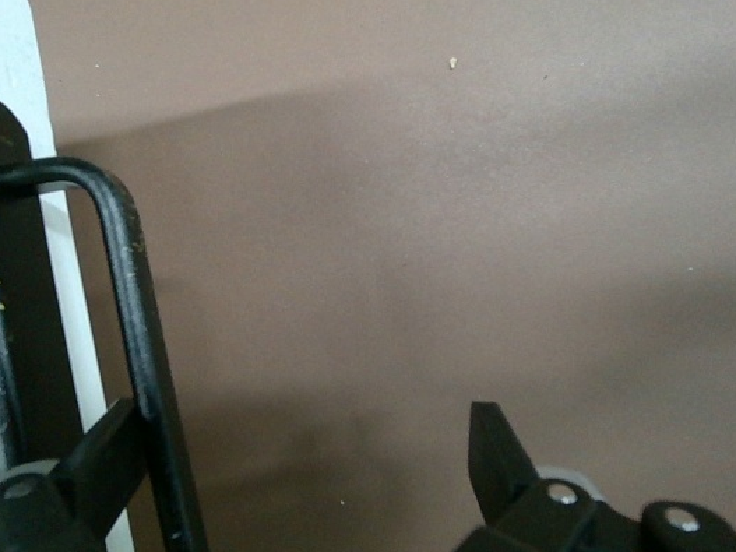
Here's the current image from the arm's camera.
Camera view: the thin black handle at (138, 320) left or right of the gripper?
left
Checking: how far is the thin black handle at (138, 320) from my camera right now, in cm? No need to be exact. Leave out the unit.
14
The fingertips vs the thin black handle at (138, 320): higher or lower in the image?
lower
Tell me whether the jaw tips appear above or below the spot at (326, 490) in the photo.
above
